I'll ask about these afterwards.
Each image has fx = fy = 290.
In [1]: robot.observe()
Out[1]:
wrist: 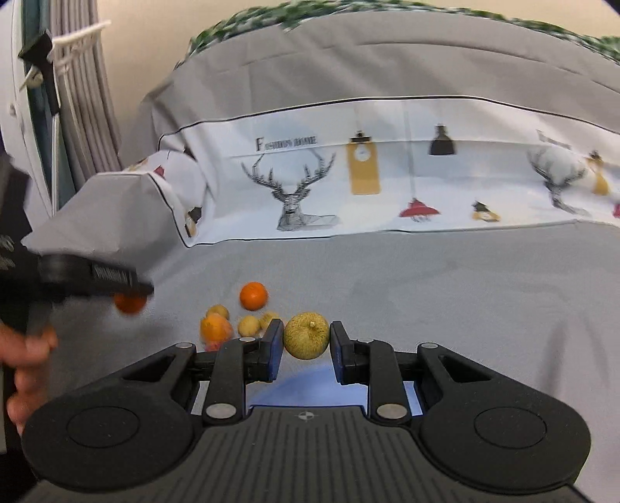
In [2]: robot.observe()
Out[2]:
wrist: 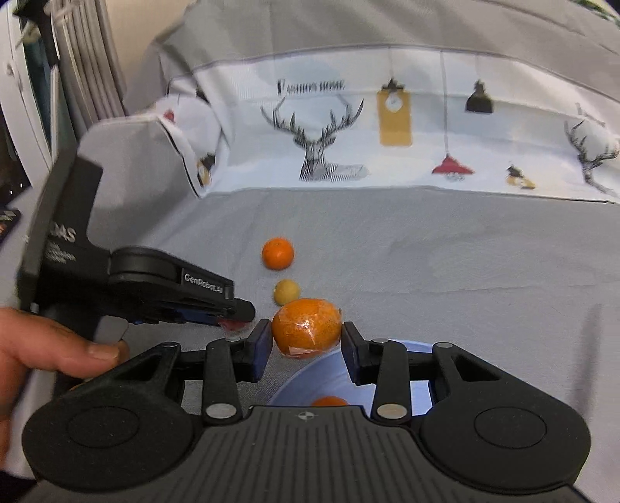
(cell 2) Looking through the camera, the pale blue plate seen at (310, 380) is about 21.8 cm away.
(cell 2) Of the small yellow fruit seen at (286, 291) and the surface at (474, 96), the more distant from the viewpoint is the surface at (474, 96).
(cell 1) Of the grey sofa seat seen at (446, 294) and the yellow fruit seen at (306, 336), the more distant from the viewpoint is the grey sofa seat.
